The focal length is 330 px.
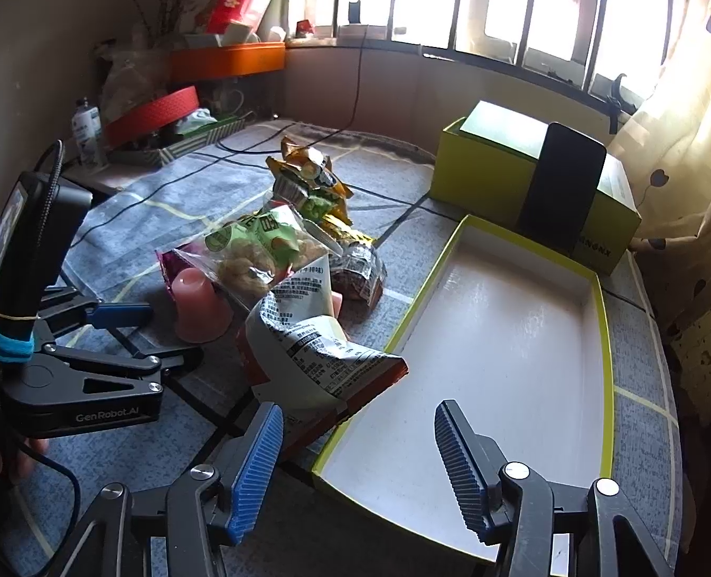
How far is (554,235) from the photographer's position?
1.048 feet

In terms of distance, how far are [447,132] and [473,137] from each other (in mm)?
32

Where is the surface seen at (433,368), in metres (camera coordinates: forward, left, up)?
(0.208, -0.053, -0.053)

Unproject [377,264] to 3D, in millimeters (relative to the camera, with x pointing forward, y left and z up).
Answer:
(260, -18, 19)

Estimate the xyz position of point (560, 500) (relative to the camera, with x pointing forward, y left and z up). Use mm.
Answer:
(59, -54, -54)

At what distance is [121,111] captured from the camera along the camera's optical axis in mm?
548

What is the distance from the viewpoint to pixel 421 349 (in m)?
0.22

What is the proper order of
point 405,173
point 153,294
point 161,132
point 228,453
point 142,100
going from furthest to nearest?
point 142,100
point 161,132
point 405,173
point 153,294
point 228,453

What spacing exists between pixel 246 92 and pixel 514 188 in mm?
648

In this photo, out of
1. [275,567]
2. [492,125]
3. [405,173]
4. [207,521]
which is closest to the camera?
[207,521]

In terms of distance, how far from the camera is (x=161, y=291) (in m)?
0.24

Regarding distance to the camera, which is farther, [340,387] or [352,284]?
[352,284]

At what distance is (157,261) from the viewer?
0.901 ft

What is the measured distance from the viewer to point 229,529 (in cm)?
5.5

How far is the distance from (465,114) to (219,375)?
2.101 feet

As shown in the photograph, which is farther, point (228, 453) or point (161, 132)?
point (161, 132)

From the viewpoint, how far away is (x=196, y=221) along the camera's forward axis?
1.078 feet

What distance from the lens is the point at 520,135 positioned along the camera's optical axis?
345 mm

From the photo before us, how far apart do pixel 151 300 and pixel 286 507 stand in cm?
19.9

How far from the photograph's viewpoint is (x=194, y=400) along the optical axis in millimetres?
178

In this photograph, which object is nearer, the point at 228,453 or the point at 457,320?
the point at 228,453

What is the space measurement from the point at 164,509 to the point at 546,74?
0.75 metres

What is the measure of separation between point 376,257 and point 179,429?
0.631ft
